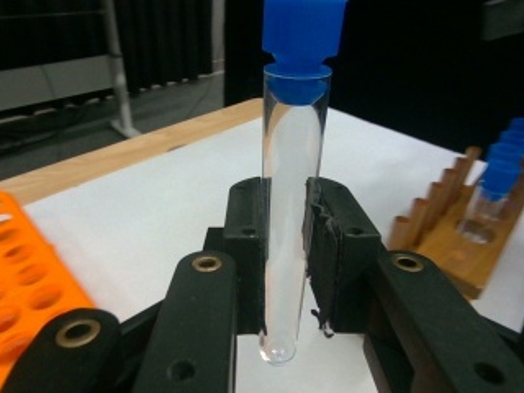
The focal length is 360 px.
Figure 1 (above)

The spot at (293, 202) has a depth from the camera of 7.7 cm.
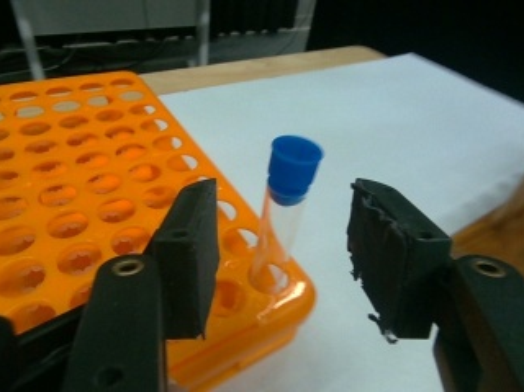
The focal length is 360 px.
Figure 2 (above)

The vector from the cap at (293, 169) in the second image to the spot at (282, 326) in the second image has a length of 7.2 cm.
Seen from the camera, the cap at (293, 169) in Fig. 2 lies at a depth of 10.9 cm.
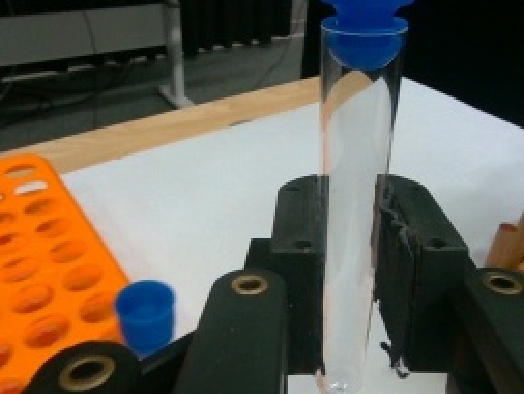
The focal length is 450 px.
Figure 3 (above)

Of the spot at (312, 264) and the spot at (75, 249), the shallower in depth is the spot at (312, 264).
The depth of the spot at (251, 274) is 7.4 cm.
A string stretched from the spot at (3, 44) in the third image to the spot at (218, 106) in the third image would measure 127.4 cm.
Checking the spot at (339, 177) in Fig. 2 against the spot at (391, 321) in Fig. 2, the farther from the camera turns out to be the spot at (339, 177) in Fig. 2.
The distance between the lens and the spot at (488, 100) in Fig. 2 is 48.2 cm.
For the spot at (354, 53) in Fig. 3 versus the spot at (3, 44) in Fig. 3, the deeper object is the spot at (3, 44) in Fig. 3.
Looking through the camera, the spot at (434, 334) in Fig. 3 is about 7.6 cm away.
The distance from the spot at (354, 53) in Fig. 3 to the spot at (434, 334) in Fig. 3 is 5.0 cm.
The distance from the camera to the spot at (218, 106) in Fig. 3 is 54.8 cm.
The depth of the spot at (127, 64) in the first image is 211.6 cm.
